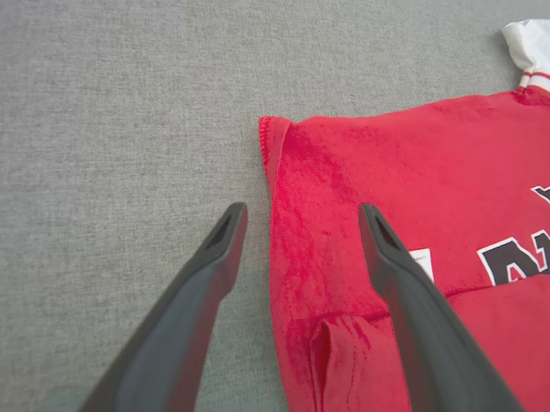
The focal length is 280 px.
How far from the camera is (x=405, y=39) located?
0.688 ft

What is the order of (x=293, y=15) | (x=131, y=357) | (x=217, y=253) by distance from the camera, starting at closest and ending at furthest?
(x=131, y=357)
(x=217, y=253)
(x=293, y=15)

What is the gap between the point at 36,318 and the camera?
119 millimetres

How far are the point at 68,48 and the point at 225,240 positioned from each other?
0.147 m

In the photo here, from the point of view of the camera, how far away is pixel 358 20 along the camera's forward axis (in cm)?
20.3

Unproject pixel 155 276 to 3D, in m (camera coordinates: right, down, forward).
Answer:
(-0.054, 0.032, 0.131)

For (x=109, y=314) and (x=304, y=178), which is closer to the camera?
(x=109, y=314)

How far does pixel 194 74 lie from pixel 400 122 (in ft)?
0.431

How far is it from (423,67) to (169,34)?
18.2 centimetres

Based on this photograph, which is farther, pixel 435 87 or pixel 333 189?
pixel 435 87

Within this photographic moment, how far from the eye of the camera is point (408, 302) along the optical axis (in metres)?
0.068

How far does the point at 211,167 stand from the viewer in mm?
148

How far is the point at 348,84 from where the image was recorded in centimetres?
18.2

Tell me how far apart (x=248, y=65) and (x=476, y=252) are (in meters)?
0.186

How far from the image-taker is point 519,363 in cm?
16.1

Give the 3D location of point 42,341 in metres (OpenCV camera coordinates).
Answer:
(-0.095, 0.056, 0.118)

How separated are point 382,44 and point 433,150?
92 mm

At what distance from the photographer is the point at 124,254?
0.429 feet

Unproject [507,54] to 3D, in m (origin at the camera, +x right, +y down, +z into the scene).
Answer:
(0.227, -0.149, 0.245)

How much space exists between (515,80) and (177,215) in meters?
0.310

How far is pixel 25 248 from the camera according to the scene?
123 millimetres

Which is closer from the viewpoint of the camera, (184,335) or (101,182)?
(184,335)

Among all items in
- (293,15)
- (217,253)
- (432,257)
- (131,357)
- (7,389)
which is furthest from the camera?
(293,15)
